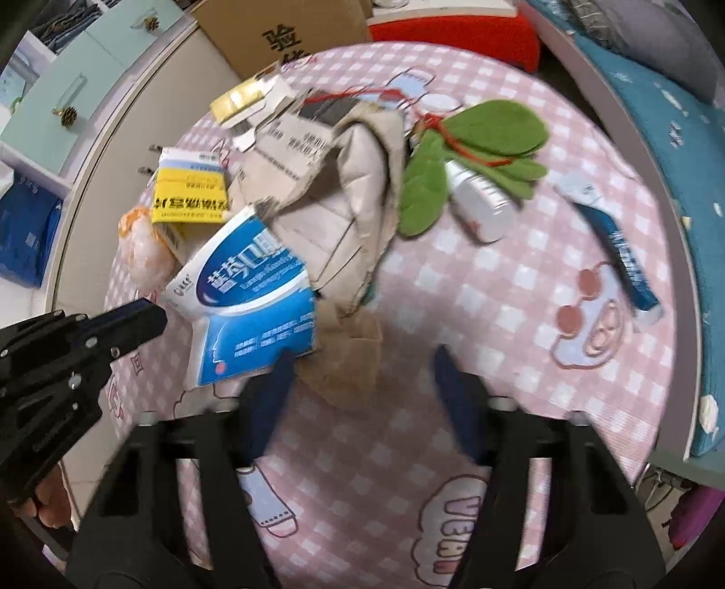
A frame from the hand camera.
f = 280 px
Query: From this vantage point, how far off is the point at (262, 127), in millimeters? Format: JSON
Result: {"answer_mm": 225}
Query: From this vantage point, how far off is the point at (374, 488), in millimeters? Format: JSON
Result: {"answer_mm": 122}
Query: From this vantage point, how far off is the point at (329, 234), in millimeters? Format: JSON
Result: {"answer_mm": 138}
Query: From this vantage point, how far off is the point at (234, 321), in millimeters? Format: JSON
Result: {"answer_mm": 153}
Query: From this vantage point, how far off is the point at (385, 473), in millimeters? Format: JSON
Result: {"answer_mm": 124}
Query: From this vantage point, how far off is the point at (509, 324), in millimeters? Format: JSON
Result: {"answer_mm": 128}
